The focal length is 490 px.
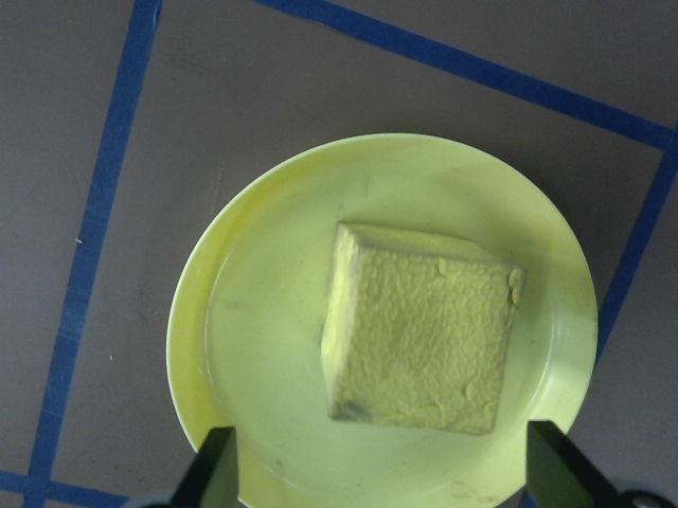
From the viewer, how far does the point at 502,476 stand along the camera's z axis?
229 mm

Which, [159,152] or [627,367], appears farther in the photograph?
[627,367]

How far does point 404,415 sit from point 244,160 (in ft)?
0.390

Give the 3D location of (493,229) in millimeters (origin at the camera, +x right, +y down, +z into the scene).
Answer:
(66, -11, 215)

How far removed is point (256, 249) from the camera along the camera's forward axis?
0.207 meters

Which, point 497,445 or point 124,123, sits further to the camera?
point 497,445

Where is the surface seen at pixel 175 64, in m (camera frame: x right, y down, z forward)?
(-0.067, -0.075, 0.194)

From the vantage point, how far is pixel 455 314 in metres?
0.171

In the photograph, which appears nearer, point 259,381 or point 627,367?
point 259,381

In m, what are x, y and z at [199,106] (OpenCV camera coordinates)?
(-0.058, -0.060, 0.198)

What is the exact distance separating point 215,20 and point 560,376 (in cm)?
21.5

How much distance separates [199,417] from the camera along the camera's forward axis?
0.688ft

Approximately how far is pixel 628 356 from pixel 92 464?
10.28 inches

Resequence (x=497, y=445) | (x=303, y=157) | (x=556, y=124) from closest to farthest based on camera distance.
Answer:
(x=303, y=157), (x=556, y=124), (x=497, y=445)

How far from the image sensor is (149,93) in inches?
7.69

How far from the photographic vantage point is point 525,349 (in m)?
0.230

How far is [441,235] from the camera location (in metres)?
0.213

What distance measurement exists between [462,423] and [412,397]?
0.84 inches

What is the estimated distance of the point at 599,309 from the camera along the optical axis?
23.4 centimetres

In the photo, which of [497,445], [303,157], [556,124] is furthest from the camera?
[497,445]

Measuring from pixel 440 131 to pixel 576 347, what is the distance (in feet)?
0.379

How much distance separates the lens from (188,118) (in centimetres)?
19.9

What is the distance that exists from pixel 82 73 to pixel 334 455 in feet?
0.649
